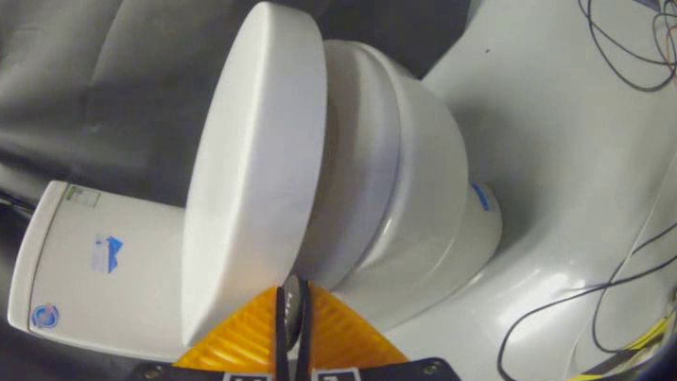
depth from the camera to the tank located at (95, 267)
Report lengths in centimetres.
36.4 cm
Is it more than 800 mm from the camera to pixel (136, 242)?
no
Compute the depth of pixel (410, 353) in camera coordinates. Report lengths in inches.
19.1 in
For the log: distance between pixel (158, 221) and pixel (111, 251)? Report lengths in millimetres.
113 mm
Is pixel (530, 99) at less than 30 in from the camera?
yes
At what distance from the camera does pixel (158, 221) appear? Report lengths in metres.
0.486 m
